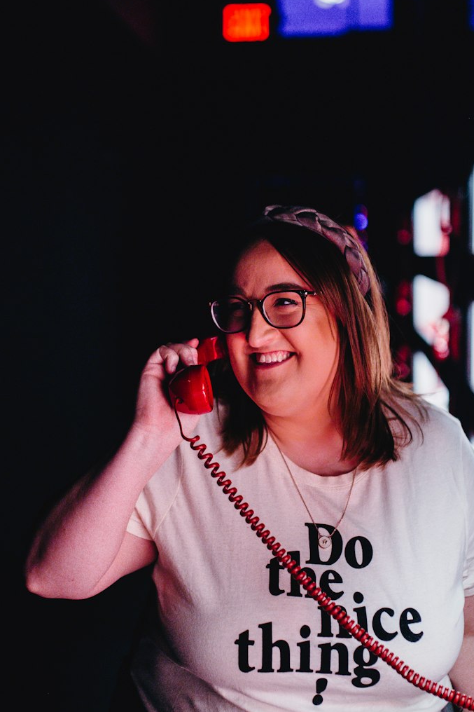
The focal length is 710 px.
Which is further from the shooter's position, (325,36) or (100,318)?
(325,36)

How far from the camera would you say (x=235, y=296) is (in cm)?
128

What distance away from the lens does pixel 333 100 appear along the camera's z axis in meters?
5.35

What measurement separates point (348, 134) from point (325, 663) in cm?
496

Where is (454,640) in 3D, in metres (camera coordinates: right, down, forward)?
(0.36, 0.47, 1.17)

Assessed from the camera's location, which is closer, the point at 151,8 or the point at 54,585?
the point at 54,585

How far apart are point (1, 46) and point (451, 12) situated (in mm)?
2061

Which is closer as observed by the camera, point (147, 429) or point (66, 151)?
point (147, 429)

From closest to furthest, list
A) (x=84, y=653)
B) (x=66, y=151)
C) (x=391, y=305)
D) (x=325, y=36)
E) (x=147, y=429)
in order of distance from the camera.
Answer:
1. (x=147, y=429)
2. (x=84, y=653)
3. (x=66, y=151)
4. (x=325, y=36)
5. (x=391, y=305)

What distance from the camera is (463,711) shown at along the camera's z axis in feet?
4.30

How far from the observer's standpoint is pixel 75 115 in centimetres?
351

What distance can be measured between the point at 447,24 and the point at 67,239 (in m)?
2.12

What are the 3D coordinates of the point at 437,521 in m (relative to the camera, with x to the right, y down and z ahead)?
(0.33, 0.28, 1.17)

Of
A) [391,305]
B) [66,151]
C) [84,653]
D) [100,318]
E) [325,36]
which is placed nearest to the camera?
[84,653]

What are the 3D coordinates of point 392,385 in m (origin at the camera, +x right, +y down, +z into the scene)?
(0.32, 0.06, 1.46)

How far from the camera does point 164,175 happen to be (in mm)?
5301

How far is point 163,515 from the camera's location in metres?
1.19

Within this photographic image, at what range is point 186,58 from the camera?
16.9ft

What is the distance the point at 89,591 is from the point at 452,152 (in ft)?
8.46

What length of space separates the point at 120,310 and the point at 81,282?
0.93m

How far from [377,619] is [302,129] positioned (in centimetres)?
491

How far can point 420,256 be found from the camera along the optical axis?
16.3 ft

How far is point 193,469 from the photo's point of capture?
1.21 meters
